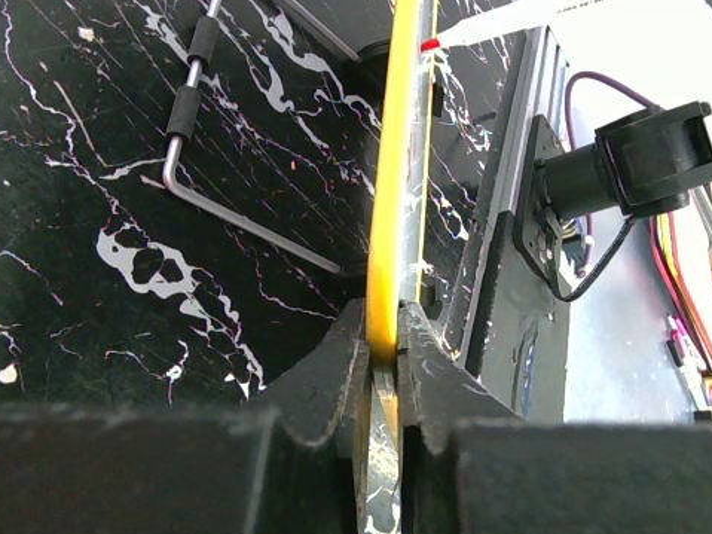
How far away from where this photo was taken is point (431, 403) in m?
0.09

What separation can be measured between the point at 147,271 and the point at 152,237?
0.01 meters

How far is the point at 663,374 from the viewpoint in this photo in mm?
729

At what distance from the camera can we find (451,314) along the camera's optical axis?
39.7 centimetres

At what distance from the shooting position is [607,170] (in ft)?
1.59

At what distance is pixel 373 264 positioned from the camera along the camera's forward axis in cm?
11.1

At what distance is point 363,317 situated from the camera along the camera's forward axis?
0.436 feet

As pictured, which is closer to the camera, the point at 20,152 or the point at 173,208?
the point at 20,152

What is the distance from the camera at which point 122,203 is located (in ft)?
0.75

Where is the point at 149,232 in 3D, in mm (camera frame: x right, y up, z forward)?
(-82, 14, 236)

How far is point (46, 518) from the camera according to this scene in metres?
0.03

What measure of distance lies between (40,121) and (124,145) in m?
0.03

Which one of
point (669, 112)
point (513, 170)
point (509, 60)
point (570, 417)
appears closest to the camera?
point (669, 112)

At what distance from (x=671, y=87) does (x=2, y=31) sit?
858 millimetres

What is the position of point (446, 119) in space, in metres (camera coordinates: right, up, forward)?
(0.073, 0.118, 0.456)

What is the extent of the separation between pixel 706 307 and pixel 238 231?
0.95 metres

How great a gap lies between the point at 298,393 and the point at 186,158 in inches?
7.53

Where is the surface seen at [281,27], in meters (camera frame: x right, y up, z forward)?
(-0.042, 0.137, 0.328)

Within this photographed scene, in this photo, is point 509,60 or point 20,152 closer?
point 20,152

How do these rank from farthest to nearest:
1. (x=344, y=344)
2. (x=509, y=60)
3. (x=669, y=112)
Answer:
(x=509, y=60) > (x=669, y=112) > (x=344, y=344)

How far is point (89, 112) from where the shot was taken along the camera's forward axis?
228 mm

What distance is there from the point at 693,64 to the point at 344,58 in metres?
0.64

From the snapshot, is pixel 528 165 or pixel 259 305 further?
pixel 528 165
